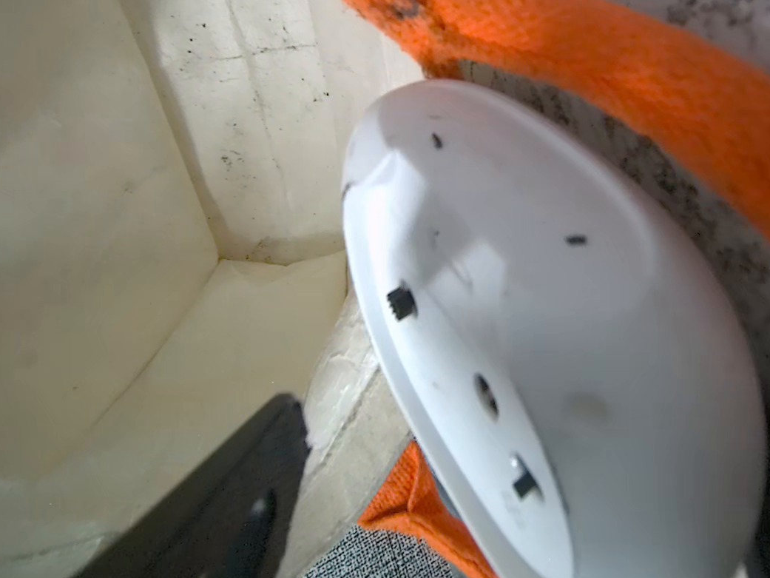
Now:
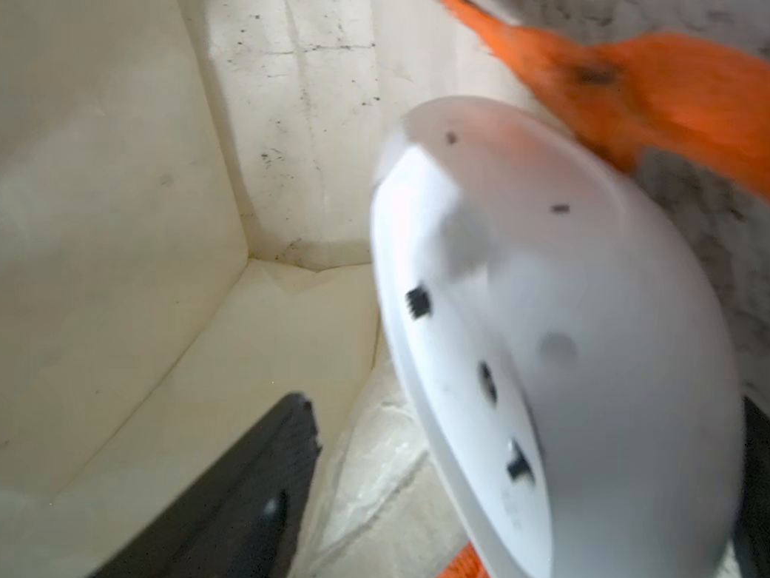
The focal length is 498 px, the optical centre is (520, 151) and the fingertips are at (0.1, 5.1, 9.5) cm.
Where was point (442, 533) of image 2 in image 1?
[381, 454]
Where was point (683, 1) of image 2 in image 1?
out of view
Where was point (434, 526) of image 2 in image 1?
[374, 450]
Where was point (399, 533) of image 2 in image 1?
[347, 463]
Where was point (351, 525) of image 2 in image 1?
[311, 467]
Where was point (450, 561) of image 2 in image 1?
[387, 476]
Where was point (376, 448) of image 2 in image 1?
[326, 395]
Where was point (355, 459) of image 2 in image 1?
[311, 409]
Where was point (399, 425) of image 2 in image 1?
[344, 370]
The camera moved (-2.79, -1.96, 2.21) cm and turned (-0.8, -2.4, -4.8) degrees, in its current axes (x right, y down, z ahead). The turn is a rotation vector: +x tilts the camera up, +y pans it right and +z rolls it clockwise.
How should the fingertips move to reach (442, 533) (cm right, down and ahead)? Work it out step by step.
Match in image 1: (381, 454)
Lens distortion: small
Corrected for the turn = (381, 454) rotated by (0.8, 2.4, 4.8) degrees = (380, 430)
Disparity in y = 430 - 533 = -103 px
Pixels from centre = 430 - 151 = 279 px
Depth = (focal length × move down - pixels from centre × move ahead) / disparity = (498 × (-1.96) - 279 × 2.21) / (-103) = (-976.08 - 616.59) / (-103) = -1592.67 / (-103) = 15.5 cm
Right of the camera ≈ -2.4 cm
Down from the camera ≈ 11.1 cm
Offset = (right, down, depth) - fingertips = (-2.4, 11.1, 15.5) - (0.1, 5.1, 9.5) = (-2.5, 6.0, 6.0) cm
Between the fingers? no
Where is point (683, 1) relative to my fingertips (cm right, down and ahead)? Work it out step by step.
Match in image 1: out of view, so can't triangulate
Estimated depth ≈ 10.6 cm
Right of the camera ≈ 3.5 cm
Down from the camera ≈ -3.0 cm
Offset = (right, down, depth) - fingertips = (3.5, -3.0, 10.6) - (0.1, 5.1, 9.5) = (3.4, -8.1, 1.1) cm
Between the fingers? no
